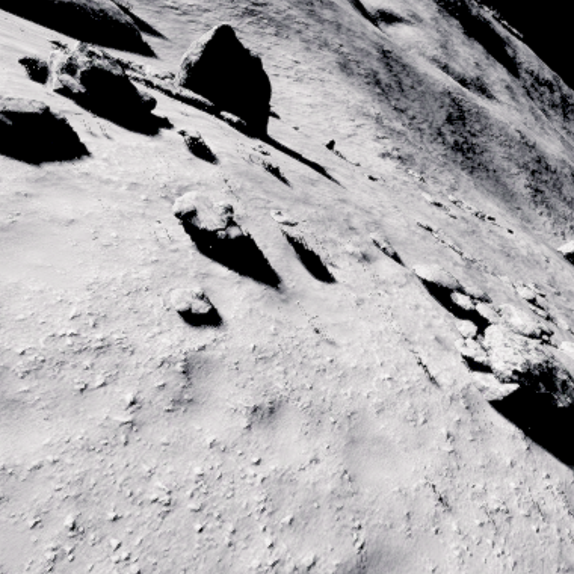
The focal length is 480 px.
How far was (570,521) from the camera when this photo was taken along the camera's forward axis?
6.16 meters

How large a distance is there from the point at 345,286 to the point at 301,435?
3.78 m

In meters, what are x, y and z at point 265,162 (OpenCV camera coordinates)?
(-0.55, -3.16, 12.40)

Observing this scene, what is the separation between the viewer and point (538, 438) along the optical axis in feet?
23.6

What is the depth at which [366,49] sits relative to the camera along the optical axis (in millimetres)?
70493

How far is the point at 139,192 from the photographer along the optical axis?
27.1 feet

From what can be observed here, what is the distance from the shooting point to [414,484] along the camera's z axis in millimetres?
5823

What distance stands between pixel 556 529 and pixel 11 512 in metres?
6.16

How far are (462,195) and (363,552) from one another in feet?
138

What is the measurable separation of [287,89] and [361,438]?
36094 millimetres

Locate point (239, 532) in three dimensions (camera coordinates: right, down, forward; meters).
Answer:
(-0.46, 2.39, 4.63)

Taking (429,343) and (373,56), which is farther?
(373,56)

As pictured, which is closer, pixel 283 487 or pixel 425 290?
pixel 283 487

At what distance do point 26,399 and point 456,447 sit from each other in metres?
5.27

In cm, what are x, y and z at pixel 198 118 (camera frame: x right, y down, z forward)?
(-242, -462, 1345)

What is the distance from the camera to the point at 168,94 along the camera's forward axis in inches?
628

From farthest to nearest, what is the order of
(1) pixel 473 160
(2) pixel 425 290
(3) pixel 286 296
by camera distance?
(1) pixel 473 160, (2) pixel 425 290, (3) pixel 286 296

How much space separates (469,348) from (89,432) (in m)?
5.83

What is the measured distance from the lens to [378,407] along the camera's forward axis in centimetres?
644

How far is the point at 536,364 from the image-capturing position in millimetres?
7368

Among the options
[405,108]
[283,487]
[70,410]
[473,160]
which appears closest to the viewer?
[70,410]

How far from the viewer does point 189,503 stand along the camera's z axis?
4.61 m

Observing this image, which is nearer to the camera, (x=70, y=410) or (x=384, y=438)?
(x=70, y=410)
